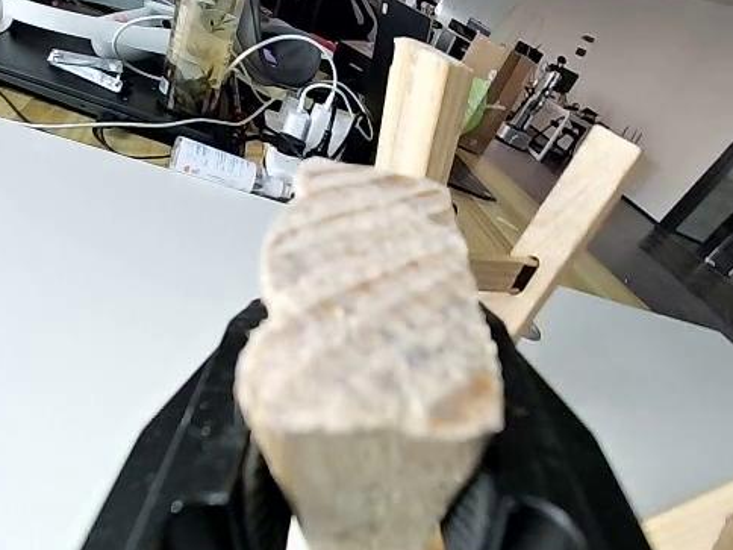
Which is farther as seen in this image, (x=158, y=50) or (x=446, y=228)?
(x=158, y=50)

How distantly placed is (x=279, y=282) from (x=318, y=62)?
69.6cm

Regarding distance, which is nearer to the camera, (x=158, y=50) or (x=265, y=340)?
(x=265, y=340)

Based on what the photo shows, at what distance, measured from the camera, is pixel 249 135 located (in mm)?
633

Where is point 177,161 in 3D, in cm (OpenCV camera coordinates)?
(-19.7, -11.9, 48.4)

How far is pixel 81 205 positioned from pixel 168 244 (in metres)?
0.075

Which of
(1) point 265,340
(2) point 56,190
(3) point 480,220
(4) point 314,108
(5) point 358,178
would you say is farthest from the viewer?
(3) point 480,220

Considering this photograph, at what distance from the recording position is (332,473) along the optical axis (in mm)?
56

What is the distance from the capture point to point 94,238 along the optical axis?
1.177 ft

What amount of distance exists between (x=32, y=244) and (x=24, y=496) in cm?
18.9

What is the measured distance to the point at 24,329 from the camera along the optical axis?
10.77 inches

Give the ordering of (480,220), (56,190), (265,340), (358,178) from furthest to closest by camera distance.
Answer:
1. (480,220)
2. (56,190)
3. (358,178)
4. (265,340)

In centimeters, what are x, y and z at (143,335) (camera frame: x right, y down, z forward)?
(-14.9, 4.1, 30.7)

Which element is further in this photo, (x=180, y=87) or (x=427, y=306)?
(x=180, y=87)

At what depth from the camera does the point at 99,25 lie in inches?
21.52

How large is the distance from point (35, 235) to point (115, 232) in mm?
55

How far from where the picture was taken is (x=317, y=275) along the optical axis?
0.201ft

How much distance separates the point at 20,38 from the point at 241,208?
33.5cm

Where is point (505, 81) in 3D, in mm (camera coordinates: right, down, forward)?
(379, -530, 1270)

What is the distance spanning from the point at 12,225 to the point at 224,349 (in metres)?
0.352

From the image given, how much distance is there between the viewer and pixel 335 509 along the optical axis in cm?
6.2

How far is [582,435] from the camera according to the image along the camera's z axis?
62 mm

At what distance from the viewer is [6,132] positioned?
0.415 metres
